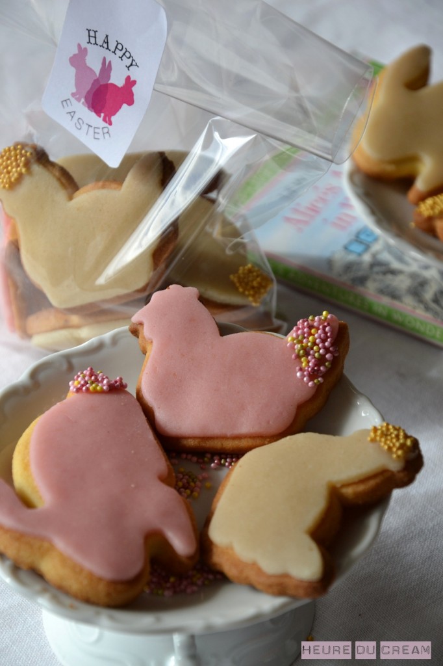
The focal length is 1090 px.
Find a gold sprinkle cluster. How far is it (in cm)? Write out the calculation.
Location: (394, 440)
Endpoints: (371, 428), (415, 452)
Size in pixels = √((415 - 371)² + (452 - 428)²) = 50 px
Real size ≈ 1.7 cm
Distance from the camera = focal length · real size / size in pixels = 1090 · 1.7 / 50 = 37.1 cm
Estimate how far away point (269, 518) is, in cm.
35.6
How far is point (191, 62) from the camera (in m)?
0.48
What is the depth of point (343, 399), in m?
0.41
